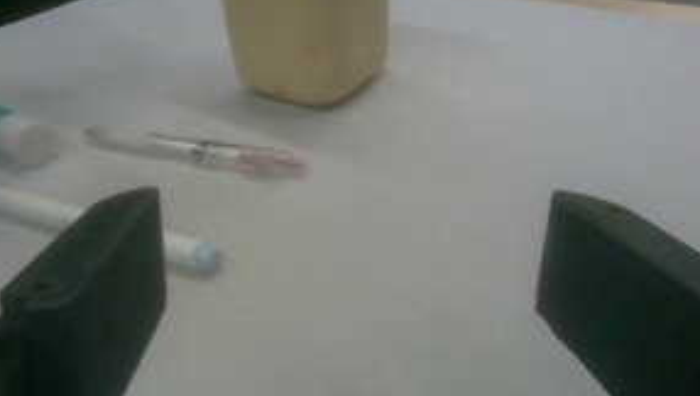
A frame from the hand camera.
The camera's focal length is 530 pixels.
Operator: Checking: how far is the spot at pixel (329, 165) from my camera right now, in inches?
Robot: approximately 11.1 inches
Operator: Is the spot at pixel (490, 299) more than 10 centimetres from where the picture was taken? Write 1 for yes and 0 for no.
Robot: 1
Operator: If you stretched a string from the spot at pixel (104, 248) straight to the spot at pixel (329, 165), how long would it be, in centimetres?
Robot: approximately 21.1 centimetres
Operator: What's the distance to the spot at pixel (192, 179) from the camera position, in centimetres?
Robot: approximately 27.6 centimetres
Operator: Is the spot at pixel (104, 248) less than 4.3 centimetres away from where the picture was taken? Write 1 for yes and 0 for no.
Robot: 0
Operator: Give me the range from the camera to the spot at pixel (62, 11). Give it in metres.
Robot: approximately 0.515 metres
